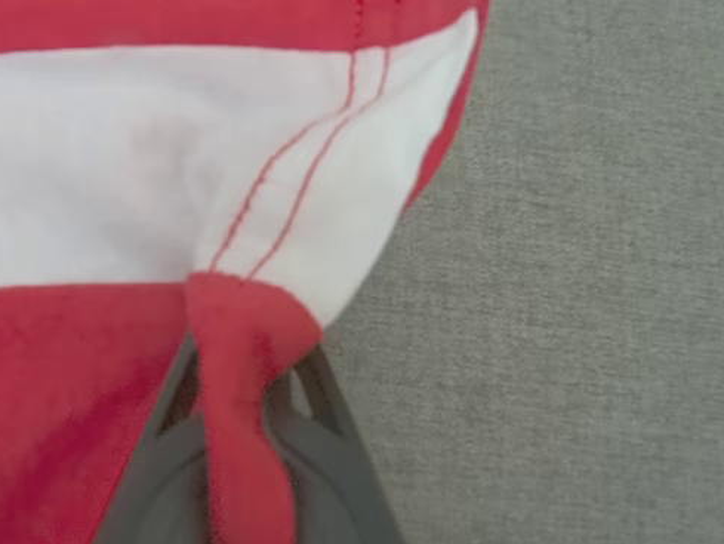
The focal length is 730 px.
I'm wondering how far pixel 632,54 is from pixel 68,162.
[a] 0.21 meters [b] 0.34 meters [c] 0.13 meters
Answer: c
what is distance of pixel 379,362 to the camera
[a] 0.09 meters [b] 0.14 meters
Answer: b
What distance is there between pixel 523,202 and pixel 391,402? Round it.
Answer: 0.05 meters
So is pixel 632,54 further from the camera than 0.1 meters, would you say?
[a] Yes [b] No
Answer: a
How far into the scene is pixel 391,402, counting from the camera?
[a] 0.14 meters [b] 0.19 meters [c] 0.10 meters
Answer: a
How far is pixel 379,362 away from pixel 131,132?
[a] 0.06 meters [b] 0.03 meters
Answer: a
Need the closer of pixel 523,202 and pixel 68,162 to the camera.
[a] pixel 523,202 [b] pixel 68,162
Answer: b
